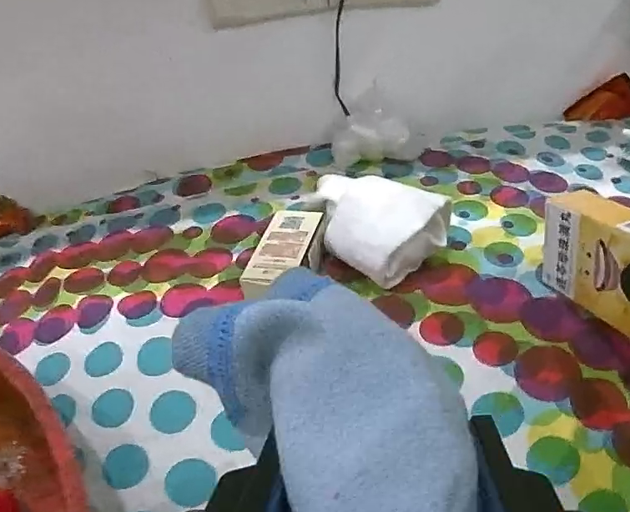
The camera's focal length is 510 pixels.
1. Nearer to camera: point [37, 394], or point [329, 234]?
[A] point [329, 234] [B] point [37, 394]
B
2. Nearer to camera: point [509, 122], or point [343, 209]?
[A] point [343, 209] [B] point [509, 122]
A
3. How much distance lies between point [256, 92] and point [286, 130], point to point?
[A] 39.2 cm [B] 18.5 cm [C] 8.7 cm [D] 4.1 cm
D
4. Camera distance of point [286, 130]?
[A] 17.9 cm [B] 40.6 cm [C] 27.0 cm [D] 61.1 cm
B
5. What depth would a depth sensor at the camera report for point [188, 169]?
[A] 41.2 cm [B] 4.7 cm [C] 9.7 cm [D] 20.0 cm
A
